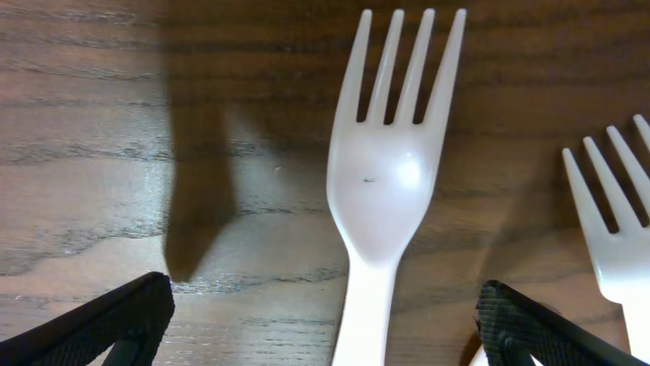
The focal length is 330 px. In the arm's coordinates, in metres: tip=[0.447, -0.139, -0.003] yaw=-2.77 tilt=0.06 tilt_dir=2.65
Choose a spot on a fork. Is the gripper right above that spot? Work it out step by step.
Fork: pixel (384, 156)
Going straight down, the gripper lands at: (320, 282)
Offset right in the picture ≈ 0.014 m
Offset up in the picture ≈ 0.044 m
Picture right, in the arm's axes = (cos(yaw), sin(yaw)) = (cos(-2.77), sin(-2.77)) = (-0.932, -0.363)
Picture up, in the arm's axes = (-sin(yaw), cos(yaw)) = (0.363, -0.932)
Move = offset right * picture right + offset up * picture up = 0.014 * (-0.932, -0.363) + 0.044 * (0.363, -0.932) = (0.003, -0.046) m
New position = tip + move = (0.447, -0.139) + (0.003, -0.046) = (0.450, -0.185) m
Distance to move = sqrt(0.003^2 + (-0.046)^2) = 0.046 m
Lined up (within 0.02 m)? 0.046 >= 0.02, so no
